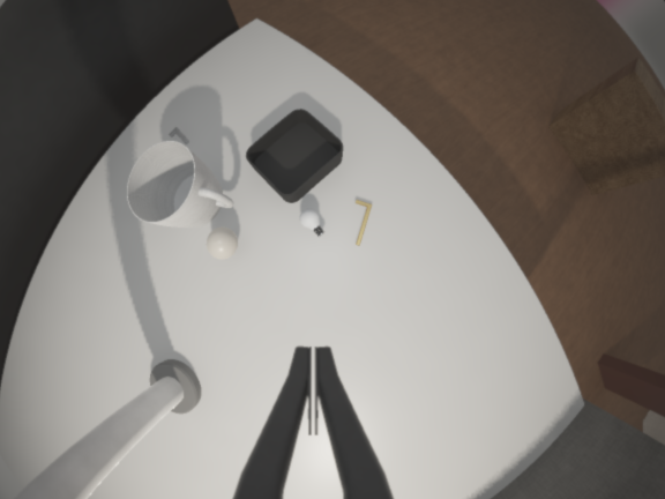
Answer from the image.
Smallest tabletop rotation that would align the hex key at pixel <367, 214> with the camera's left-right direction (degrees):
73°
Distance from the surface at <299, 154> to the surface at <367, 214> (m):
0.127 m
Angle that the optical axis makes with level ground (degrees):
86°
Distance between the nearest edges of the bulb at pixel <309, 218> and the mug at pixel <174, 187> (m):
0.086 m
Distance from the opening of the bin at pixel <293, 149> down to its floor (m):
0.035 m
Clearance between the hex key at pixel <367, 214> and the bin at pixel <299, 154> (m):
0.052 m
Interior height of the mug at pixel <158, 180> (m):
0.102 m
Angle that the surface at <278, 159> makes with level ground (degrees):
0°
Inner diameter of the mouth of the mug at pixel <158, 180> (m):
0.097 m
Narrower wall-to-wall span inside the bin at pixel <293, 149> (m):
0.087 m
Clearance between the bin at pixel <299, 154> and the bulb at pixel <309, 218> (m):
0.018 m
